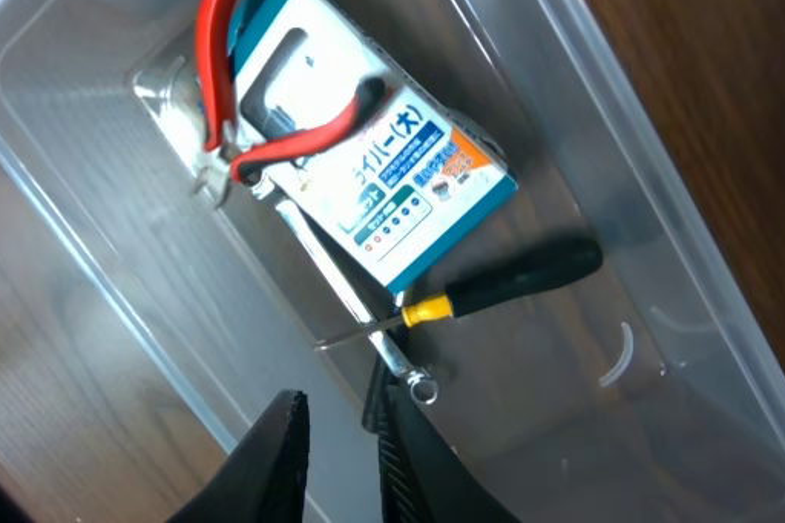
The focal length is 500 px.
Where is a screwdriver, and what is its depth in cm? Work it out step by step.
Location: (561, 261)
Endpoints: (316, 343), (600, 249)
Span in pixels = √((600 − 316)² + (343 − 249)²) = 299 px
Actual span ≈ 15.8 cm
Distance = focal length × actual span / span in pixels = 500 × 15.8 / 299 = 26.4 cm
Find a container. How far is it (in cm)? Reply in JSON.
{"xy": [617, 413], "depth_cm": 27.9}
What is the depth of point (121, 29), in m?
0.250
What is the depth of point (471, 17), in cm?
23.1
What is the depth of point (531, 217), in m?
0.254
